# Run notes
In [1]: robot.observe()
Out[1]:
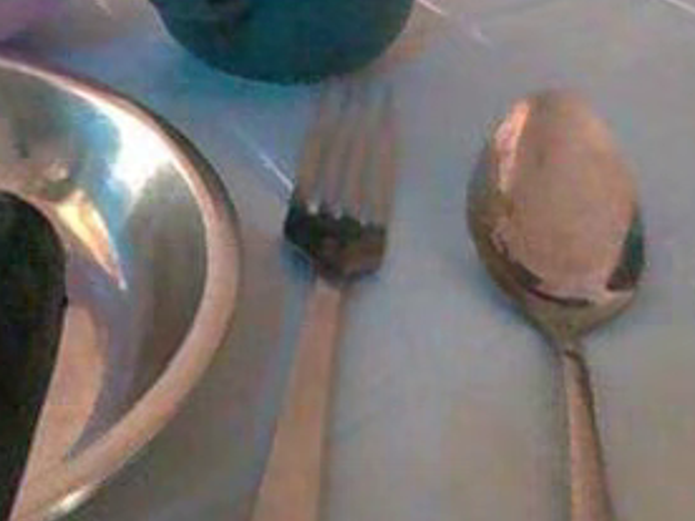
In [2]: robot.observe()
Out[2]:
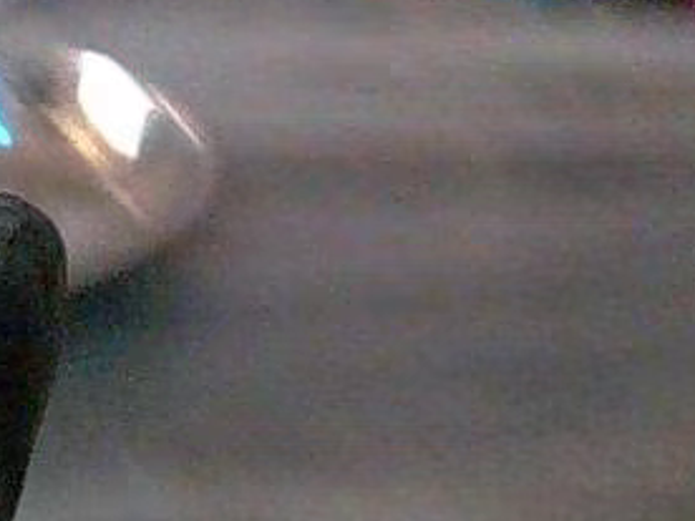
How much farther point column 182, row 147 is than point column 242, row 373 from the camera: 4.8 cm.
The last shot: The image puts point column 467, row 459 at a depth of 21.7 cm.
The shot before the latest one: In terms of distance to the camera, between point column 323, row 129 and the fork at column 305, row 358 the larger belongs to point column 323, row 129.
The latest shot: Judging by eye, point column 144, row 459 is 20.9 cm from the camera.
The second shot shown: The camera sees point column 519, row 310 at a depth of 26.5 cm.
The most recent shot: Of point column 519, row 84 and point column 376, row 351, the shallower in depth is point column 376, row 351.
